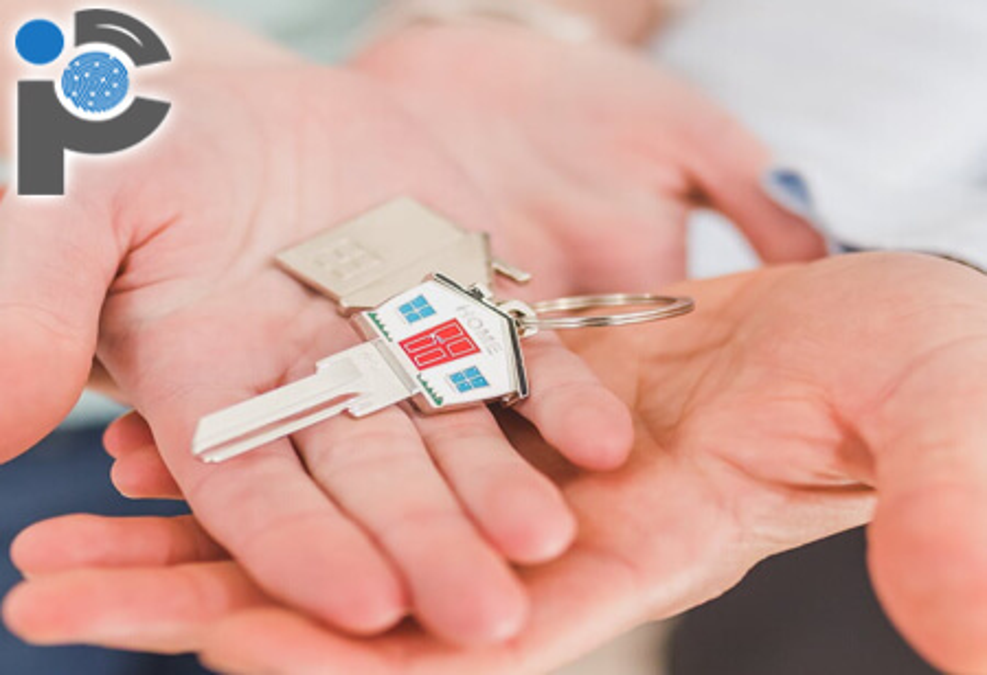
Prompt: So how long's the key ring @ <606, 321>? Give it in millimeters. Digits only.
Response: 29

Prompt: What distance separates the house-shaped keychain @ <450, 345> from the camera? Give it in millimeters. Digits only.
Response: 239

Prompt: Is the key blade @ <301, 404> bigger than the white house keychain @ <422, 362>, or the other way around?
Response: white house keychain

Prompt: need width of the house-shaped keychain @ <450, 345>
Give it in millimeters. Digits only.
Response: 26

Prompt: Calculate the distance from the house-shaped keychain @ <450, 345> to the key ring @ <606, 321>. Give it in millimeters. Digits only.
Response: 26

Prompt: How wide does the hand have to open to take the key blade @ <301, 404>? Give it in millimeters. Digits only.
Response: 7

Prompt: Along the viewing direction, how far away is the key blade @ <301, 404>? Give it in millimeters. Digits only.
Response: 225

